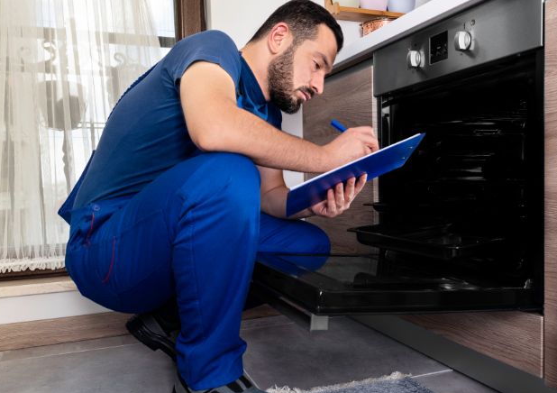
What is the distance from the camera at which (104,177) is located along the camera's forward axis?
134 cm

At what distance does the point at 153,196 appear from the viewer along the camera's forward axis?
1.19m

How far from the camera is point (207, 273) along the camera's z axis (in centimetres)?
114

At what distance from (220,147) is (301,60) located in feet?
1.32

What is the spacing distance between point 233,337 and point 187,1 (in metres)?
1.49

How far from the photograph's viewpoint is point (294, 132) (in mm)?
2258

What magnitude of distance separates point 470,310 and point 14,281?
5.38 feet

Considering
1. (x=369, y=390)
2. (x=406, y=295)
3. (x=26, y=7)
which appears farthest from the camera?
(x=26, y=7)

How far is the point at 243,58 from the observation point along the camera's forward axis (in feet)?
4.74

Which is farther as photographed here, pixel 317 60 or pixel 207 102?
pixel 317 60

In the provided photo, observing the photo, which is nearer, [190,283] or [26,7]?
[190,283]

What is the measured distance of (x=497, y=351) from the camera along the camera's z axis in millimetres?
1175

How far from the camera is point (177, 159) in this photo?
1360 millimetres

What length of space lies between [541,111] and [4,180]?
67.3 inches

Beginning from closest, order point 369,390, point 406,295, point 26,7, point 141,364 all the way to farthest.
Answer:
point 406,295 → point 369,390 → point 141,364 → point 26,7

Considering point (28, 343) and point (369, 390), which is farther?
point (28, 343)

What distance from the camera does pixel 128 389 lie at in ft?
4.71

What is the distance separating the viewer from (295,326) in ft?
6.43

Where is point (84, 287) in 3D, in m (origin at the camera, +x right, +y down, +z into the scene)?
(-0.46, 0.22, 1.36)

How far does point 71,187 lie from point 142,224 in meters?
0.96

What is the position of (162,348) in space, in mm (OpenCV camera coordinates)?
(-304, 401, 1471)

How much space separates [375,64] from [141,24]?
932 millimetres

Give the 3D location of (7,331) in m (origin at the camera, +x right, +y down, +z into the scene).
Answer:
(-0.91, 0.46, 1.92)
